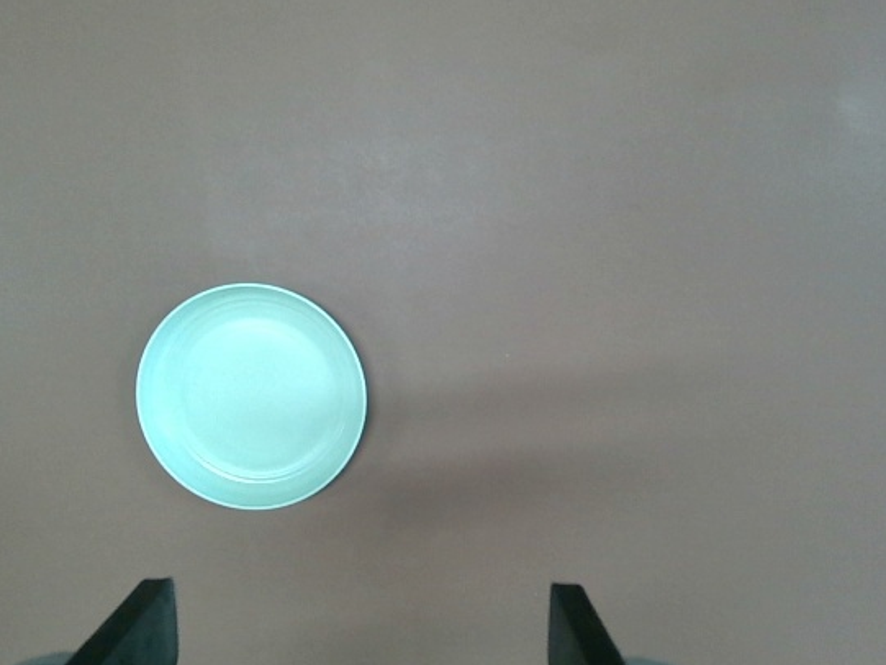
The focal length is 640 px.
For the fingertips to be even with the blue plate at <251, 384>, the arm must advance 402 mm.
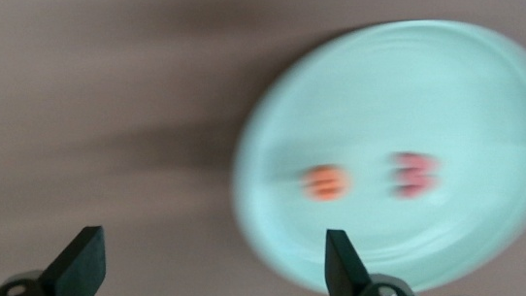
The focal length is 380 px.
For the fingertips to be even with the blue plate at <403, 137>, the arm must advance 90 mm.
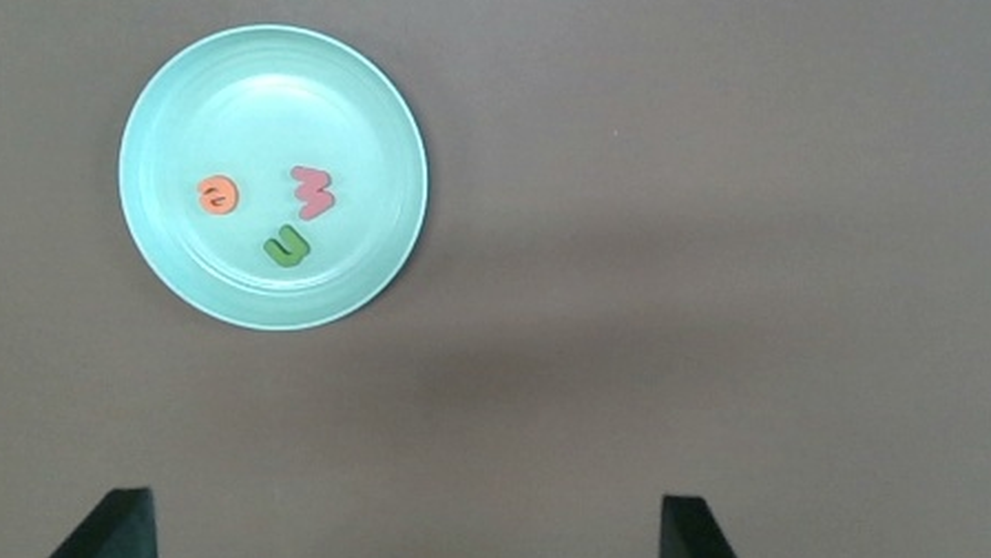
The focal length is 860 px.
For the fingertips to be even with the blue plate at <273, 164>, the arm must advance 413 mm.
